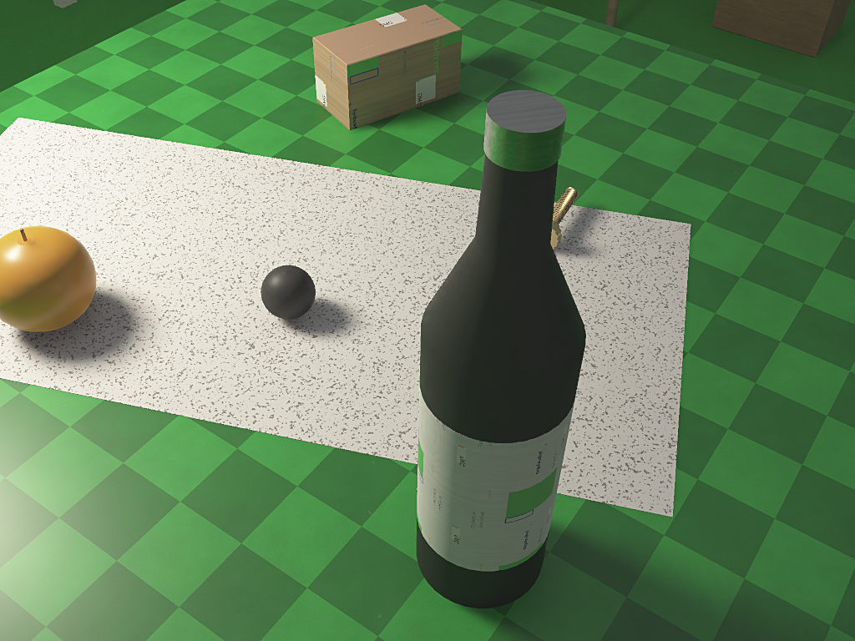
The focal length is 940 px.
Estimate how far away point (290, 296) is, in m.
0.67
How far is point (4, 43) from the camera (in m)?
2.38
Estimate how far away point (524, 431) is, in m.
0.42
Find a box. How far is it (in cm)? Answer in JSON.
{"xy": [387, 65], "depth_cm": 86.3}
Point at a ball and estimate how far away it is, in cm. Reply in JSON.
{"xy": [288, 292], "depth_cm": 67.1}
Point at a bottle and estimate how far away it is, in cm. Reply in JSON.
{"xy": [498, 372], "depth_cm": 40.1}
